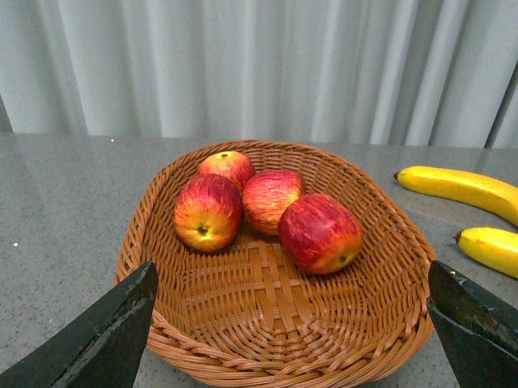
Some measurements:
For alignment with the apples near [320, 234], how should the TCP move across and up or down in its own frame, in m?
Move the gripper 0.041 metres right and 0.087 metres down.
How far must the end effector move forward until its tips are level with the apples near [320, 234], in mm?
About 136 millimetres, forward only.
